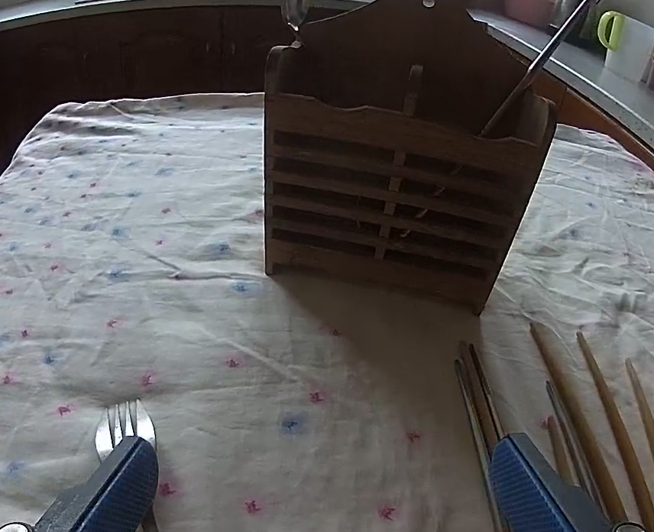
Could you work out the distance between the slatted wooden utensil holder at (396, 175) and point (197, 47)?

43.8in

What's the length of the vector from point (299, 311) to point (352, 348)?

1.5in

What depth does the camera see point (569, 143) at?

22.0in

Estimate how far point (450, 497) lies from point (569, 143) in the physical scene.

21.0in

